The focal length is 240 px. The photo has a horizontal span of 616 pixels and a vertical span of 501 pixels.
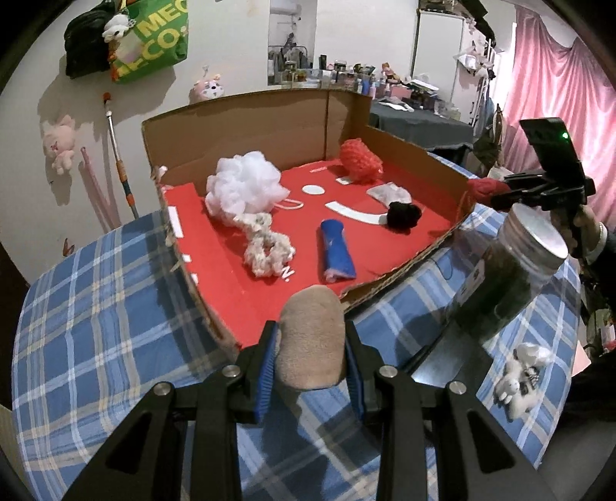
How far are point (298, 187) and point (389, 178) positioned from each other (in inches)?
6.28

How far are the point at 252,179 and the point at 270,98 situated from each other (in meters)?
0.147

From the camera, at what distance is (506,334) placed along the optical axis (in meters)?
0.181

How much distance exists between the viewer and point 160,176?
0.219 meters

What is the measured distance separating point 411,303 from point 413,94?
1666mm

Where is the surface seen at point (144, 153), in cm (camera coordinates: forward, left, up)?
(83.0, 78.6, 54.6)

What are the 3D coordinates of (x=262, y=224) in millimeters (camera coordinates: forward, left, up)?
(229, 46, 43)

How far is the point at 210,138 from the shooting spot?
0.258m

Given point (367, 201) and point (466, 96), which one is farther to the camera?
point (466, 96)

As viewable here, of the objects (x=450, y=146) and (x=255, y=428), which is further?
(x=450, y=146)

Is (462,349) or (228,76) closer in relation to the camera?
(462,349)

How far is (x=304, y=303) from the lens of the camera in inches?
4.44

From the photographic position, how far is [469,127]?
1146mm

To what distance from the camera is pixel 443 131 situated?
99.8 cm

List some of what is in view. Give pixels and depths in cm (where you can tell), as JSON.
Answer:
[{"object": "red-lined cardboard box", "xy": [231, 270], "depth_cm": 19.9}, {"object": "blue plaid tablecloth", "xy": [96, 328]}, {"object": "small white plush", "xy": [520, 370]}, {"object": "cream scrunchie", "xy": [266, 247]}, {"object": "white bath pouf", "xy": [243, 189], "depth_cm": 23.2}, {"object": "metal lid", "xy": [541, 235]}]

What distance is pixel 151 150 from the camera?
21.4 cm

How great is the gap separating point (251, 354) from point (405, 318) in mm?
149

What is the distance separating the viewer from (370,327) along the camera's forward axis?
7.19 inches
